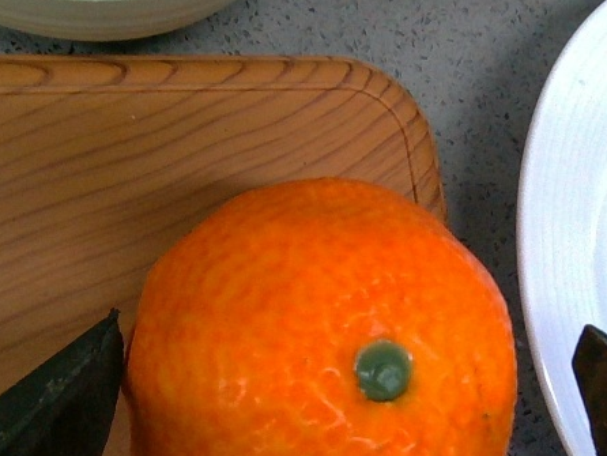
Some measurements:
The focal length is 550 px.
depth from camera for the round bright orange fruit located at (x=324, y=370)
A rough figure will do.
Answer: Approximately 7 centimetres
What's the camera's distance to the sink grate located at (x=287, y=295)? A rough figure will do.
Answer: I can't tell, because I don't see any sink grate.
